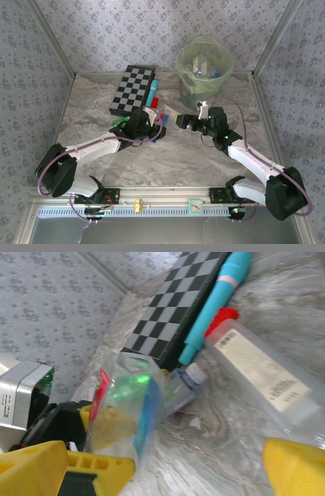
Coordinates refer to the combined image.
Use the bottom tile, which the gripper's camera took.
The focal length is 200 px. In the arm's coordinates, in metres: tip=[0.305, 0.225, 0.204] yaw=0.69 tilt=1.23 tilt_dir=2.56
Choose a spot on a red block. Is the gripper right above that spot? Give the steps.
Red block: pixel (221, 316)
Where the gripper would land: (281, 492)
Offset right in the picture ≈ 0.007 m (as if seen from straight overhead; perspective puts the point's pixel left of the landing spot)
Offset up in the picture ≈ 0.263 m
Picture right, in the arm's axes = (cos(yaw), sin(yaw)) = (cos(0.69), sin(0.69)) = (0.771, 0.637)
Picture up, in the arm's axes = (-sin(yaw), cos(yaw)) = (-0.637, 0.771)
Move = offset right × picture right + offset up × picture up = 0.007 × (0.771, 0.637) + 0.263 × (-0.637, 0.771) = (-0.162, 0.207) m
Goal = tip + move = (0.305, 0.225) + (-0.162, 0.207) = (0.143, 0.432) m
Length of the move = √((-0.162)² + 0.207²) = 0.263 m
Lined up (within 0.02 m)? 0.263 ≥ 0.02, so no
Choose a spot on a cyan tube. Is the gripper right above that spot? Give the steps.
Cyan tube: pixel (223, 289)
Where the gripper would land: (281, 492)
Offset right in the picture ≈ 0.029 m (as if seen from straight overhead; perspective puts the point's pixel left of the landing spot)
Offset up in the picture ≈ 0.310 m
Picture right, in the arm's axes = (cos(yaw), sin(yaw)) = (cos(0.69), sin(0.69)) = (0.771, 0.637)
Picture up, in the arm's axes = (-sin(yaw), cos(yaw)) = (-0.637, 0.771)
Move = offset right × picture right + offset up × picture up = 0.029 × (0.771, 0.637) + 0.310 × (-0.637, 0.771) = (-0.175, 0.257) m
Goal = tip + move = (0.305, 0.225) + (-0.175, 0.257) = (0.130, 0.482) m
Length of the move = √((-0.175)² + 0.257²) = 0.311 m
Lined up (within 0.02 m)? 0.311 ≥ 0.02, so no
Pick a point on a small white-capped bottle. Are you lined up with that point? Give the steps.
Small white-capped bottle: pixel (185, 382)
Where the gripper would land: (281, 492)
Offset right in the picture ≈ -0.068 m
Offset up in the picture ≈ 0.146 m
Picture right, in the arm's axes = (cos(yaw), sin(yaw)) = (cos(0.69), sin(0.69)) = (0.771, 0.637)
Picture up, in the arm's axes = (-sin(yaw), cos(yaw)) = (-0.637, 0.771)
Move = offset right × picture right + offset up × picture up = -0.068 × (0.771, 0.637) + 0.146 × (-0.637, 0.771) = (-0.145, 0.069) m
Goal = tip + move = (0.305, 0.225) + (-0.145, 0.069) = (0.160, 0.294) m
Length of the move = √((-0.145)² + 0.069²) = 0.161 m
Lined up (within 0.02 m)? 0.161 ≥ 0.02, so no
